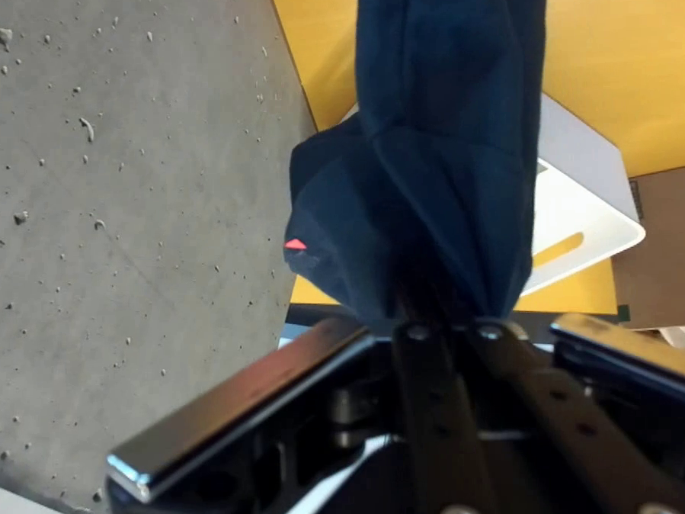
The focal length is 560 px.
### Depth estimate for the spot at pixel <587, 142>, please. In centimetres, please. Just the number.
76.9

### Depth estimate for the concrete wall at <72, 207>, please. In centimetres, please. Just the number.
40.9

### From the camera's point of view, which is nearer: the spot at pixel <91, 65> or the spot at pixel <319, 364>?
spot at pixel <319, 364>

